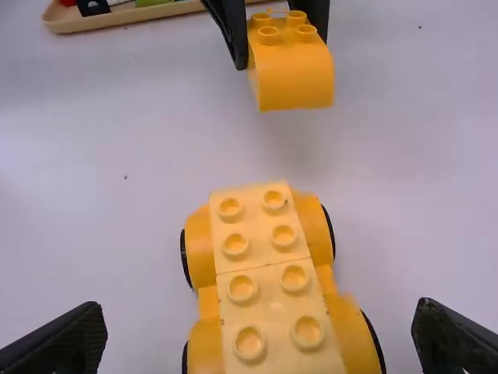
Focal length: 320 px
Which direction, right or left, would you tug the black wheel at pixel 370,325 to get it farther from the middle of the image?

Right

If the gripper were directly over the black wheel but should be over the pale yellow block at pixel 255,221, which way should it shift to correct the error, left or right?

Left

